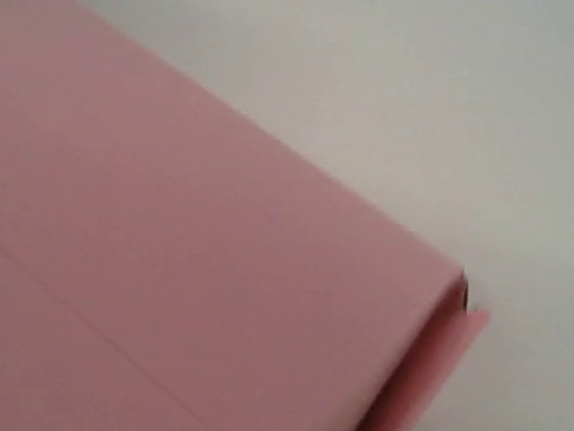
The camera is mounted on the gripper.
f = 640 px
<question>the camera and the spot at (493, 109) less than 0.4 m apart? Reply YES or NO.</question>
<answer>YES</answer>
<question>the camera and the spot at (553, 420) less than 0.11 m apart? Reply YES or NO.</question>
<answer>NO</answer>
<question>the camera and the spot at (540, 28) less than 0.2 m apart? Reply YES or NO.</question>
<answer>NO</answer>
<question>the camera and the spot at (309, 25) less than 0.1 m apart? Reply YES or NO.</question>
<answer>NO</answer>
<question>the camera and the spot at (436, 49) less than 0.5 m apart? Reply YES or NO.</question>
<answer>YES</answer>
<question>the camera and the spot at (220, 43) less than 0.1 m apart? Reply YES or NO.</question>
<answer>NO</answer>
